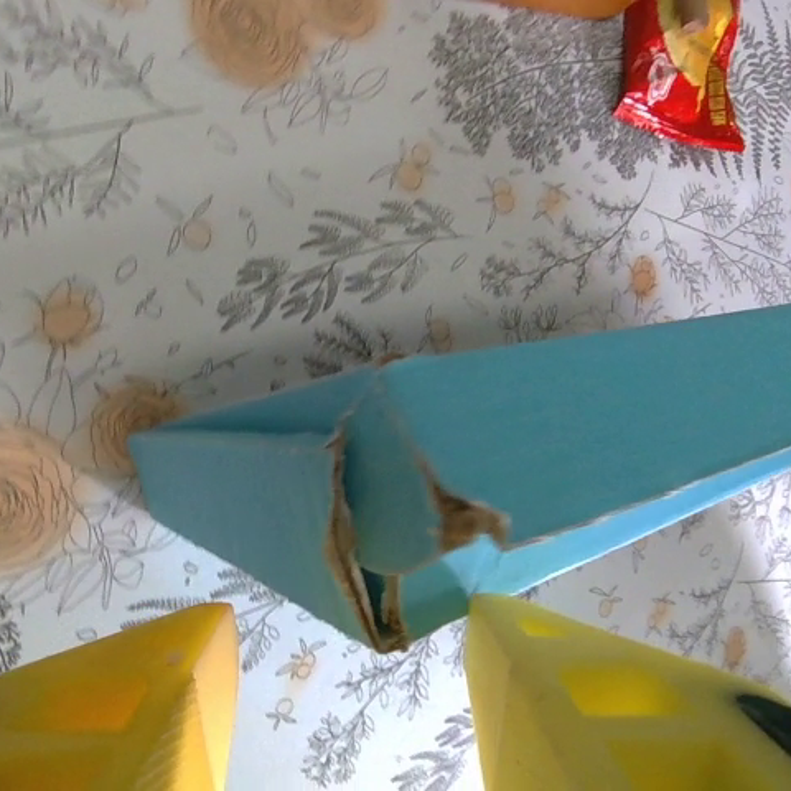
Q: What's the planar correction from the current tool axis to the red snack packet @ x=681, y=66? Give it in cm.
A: Right by 16cm / up by 8cm.
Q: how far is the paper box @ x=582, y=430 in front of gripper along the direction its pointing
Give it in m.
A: About 0.02m.
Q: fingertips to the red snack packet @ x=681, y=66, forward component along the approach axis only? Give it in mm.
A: About 278mm.
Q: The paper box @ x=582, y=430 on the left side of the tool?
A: No.
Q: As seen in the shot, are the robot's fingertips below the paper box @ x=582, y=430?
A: Yes.
